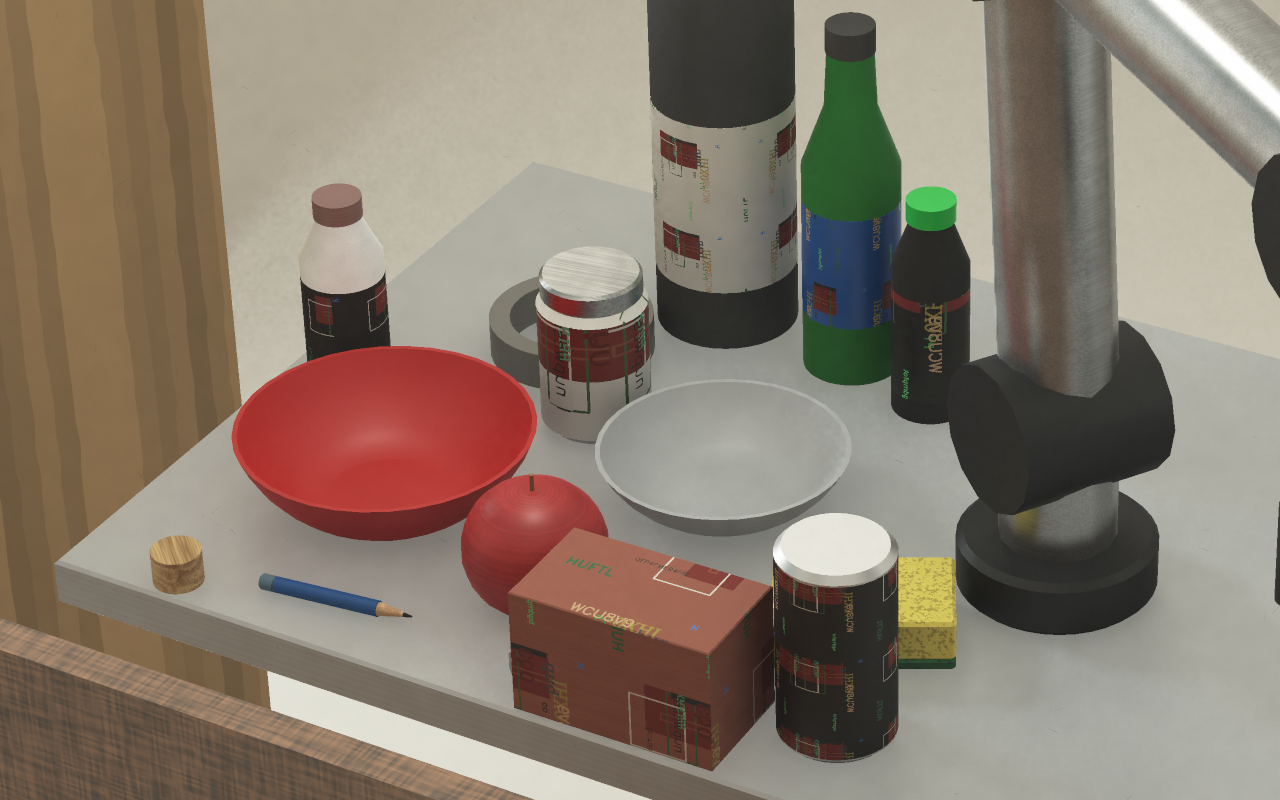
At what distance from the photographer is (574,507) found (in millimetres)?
2409

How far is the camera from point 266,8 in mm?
4614

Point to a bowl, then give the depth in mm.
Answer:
(384, 439), 2588 mm

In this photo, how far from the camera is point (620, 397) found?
257.1cm

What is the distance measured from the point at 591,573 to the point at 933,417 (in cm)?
33.4

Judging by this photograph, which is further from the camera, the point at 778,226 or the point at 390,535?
the point at 778,226

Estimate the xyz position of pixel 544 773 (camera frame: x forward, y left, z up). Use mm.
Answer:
(3477, 76, -299)

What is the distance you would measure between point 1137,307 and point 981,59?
1.668 ft

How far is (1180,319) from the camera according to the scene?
4.03m

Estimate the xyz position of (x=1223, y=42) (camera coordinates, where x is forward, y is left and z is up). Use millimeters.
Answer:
(2110, -283, 174)

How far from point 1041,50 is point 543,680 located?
1.418ft

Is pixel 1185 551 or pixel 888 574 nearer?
pixel 888 574

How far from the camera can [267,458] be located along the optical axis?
254.3 cm

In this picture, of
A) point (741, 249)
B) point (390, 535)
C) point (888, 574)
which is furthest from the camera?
point (741, 249)

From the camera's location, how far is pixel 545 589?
233.0 centimetres

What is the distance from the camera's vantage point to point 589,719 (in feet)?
7.70

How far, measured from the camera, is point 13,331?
9.467ft

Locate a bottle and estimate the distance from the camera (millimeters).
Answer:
(342, 276), 2590 millimeters

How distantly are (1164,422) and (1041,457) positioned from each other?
7.8 cm
